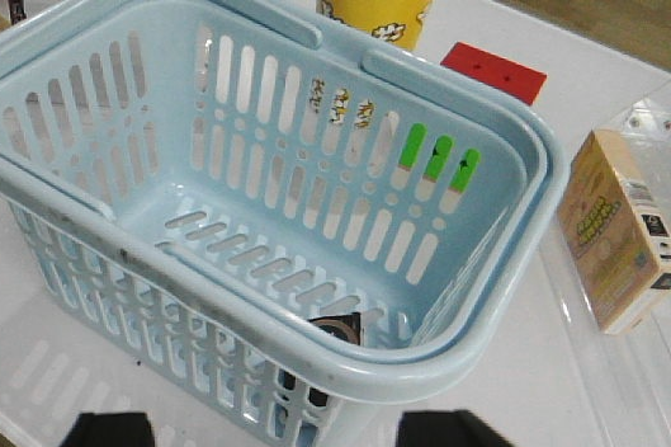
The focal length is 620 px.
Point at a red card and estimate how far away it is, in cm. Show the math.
Pixel: (494, 70)
Edge pixels: (452, 50), (539, 90)
Size in pixels = √((539 - 452)² + (90 - 50)²) = 96 px
Real size ≈ 8.5 cm
Depth = focal length × real size / size in pixels = 620 × 8.5 / 96 = 54.9 cm
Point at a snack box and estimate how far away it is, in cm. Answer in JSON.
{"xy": [614, 229], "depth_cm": 49.2}
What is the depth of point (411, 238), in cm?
45.6
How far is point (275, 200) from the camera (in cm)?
52.3
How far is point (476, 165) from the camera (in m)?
0.392
